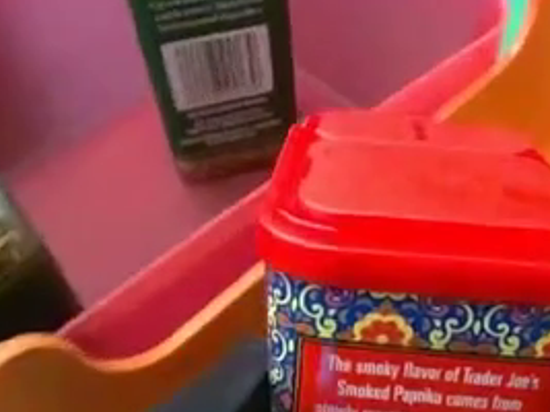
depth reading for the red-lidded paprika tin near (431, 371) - 79mm.
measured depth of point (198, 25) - 182mm.
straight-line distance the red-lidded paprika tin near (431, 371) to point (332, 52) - 177mm.
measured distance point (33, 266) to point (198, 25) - 87mm.
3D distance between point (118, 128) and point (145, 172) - 24mm.
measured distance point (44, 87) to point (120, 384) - 146mm.
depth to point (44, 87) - 233mm.
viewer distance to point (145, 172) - 233mm.
